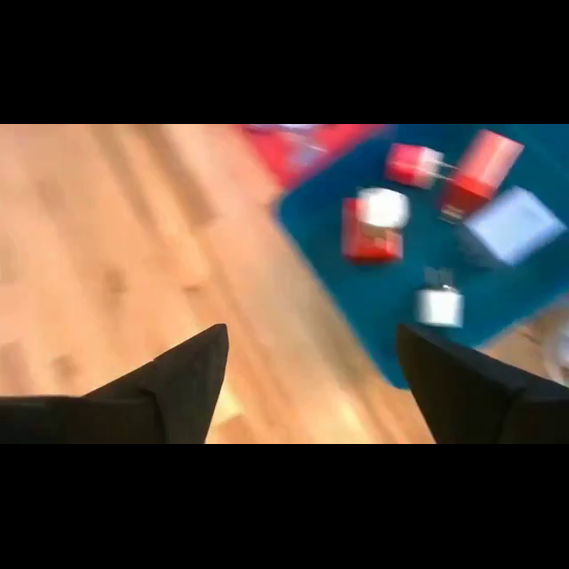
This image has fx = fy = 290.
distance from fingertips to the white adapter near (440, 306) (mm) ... 188
